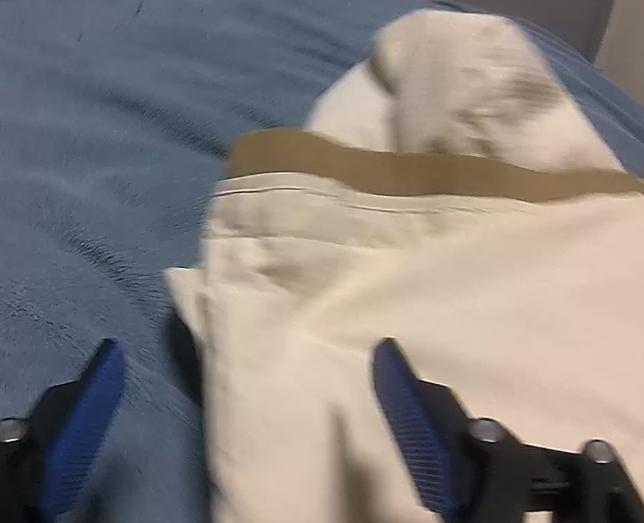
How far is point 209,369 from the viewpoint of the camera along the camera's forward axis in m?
0.148

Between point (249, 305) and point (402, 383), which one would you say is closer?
point (402, 383)

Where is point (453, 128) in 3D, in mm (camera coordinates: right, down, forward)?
(72, -69, 212)

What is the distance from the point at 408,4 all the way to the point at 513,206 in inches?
29.34

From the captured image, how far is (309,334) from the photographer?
0.546ft

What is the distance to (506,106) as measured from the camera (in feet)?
0.691

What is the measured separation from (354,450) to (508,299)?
0.331 feet

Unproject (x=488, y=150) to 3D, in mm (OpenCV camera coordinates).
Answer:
(92, -58, 215)

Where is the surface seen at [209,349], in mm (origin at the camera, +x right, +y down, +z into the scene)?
(-41, 33, 152)

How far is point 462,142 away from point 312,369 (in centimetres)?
14.1

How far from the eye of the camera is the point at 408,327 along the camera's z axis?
0.571 ft

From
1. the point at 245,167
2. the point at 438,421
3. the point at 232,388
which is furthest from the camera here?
the point at 245,167

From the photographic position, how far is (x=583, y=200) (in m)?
0.233

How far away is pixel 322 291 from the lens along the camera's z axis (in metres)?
0.176

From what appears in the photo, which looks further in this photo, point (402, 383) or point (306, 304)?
point (306, 304)

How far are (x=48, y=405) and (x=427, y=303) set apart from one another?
151mm

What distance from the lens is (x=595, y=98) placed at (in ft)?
1.922

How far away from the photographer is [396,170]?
209 mm

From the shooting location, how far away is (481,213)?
0.680 ft

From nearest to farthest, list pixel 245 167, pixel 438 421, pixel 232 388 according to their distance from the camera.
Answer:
1. pixel 438 421
2. pixel 232 388
3. pixel 245 167

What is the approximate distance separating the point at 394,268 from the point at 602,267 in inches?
5.48

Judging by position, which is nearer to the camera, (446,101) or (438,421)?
(438,421)

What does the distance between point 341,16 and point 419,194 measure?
1.747 ft
